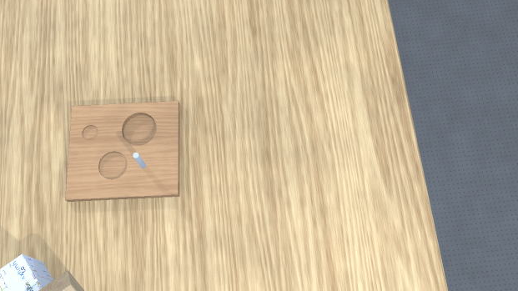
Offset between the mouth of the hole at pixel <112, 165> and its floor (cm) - 0.4 cm
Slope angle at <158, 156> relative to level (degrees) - 0°
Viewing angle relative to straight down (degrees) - 17°
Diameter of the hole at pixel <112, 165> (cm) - 2.7 cm
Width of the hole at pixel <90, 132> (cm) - 1.5 cm
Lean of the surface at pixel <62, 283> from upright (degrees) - 41°
